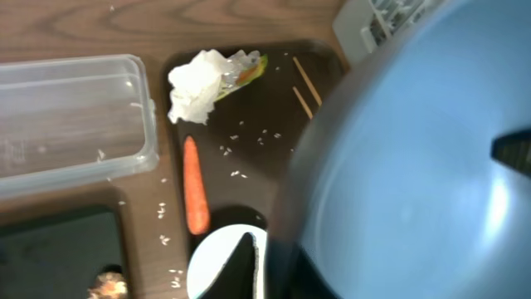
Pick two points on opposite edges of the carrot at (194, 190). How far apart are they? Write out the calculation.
Actual size: about 13.5 cm
Endpoints: (189, 136), (199, 233)
Size in pixels = sqrt((199 - 189)^2 + (233 - 136)^2) = 98 px
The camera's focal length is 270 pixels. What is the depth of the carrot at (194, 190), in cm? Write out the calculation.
Depth = focal length * actual size / size in pixels = 270 * 13.5 / 98 = 37.2 cm
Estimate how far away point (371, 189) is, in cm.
13.8
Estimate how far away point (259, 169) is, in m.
0.405
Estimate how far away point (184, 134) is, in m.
0.399
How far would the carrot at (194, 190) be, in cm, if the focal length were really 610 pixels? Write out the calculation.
Depth = focal length * actual size / size in pixels = 610 * 13.5 / 98 = 84.0 cm
